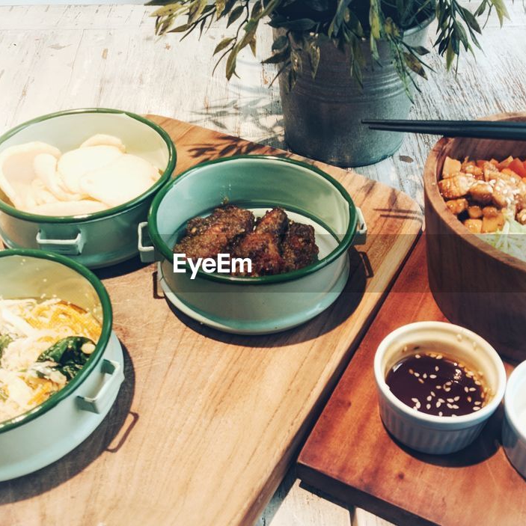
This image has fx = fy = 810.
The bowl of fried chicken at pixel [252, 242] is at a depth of 18.3 in.
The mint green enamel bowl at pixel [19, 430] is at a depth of 14.8 in.
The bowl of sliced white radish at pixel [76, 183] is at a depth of 19.9 in.
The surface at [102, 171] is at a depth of 20.2 in.
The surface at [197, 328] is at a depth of 18.3 in.
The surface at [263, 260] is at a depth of 17.9 in.
